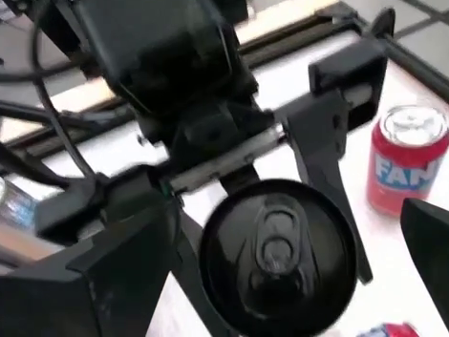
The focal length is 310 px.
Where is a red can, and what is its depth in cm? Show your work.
Location: (411, 133)
Endpoints: (371, 145), (437, 172)
Size in the image = √((437 - 371)² + (172 - 145)²) = 71 px
Actual size ≈ 6.5 cm
Depth = focal length × actual size / size in the image = 310 × 6.5 / 71 = 28.4 cm
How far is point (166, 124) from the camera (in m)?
0.15
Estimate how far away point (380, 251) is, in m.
0.33
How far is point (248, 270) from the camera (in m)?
0.11
